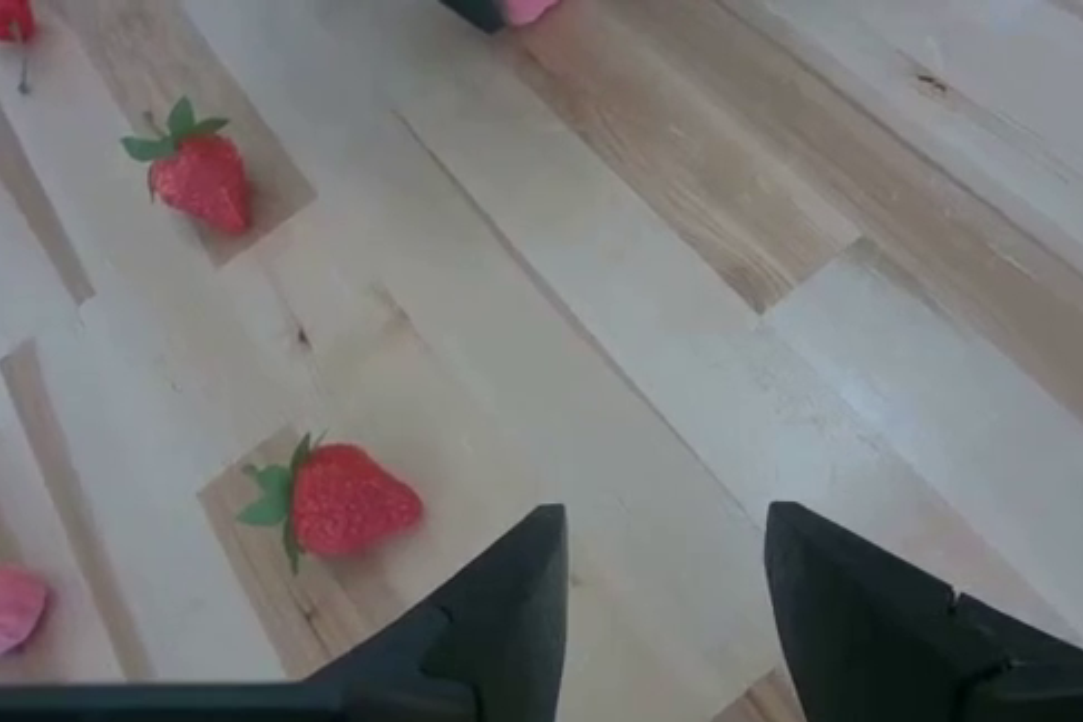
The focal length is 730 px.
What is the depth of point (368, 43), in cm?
29.6
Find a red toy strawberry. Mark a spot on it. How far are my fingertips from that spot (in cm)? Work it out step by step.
Where the fingertips would meet: pixel (673, 530), depth: about 10.9 cm
Red toy strawberry: pixel (199, 186), depth: about 25.6 cm
Ahead = object depth - fingertip depth = 25.6 - 10.9 = 14.7 cm
Right of the fingertips: about -15.4 cm
Down from the fingertips: about -9.7 cm
Total distance = sqrt(ahead^2 + right^2 + down^2) = sqrt(14.7^2 + (-15.4)^2 + (-9.7)^2) = 23.4 cm
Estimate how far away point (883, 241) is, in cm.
22.7
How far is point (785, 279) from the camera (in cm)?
22.8
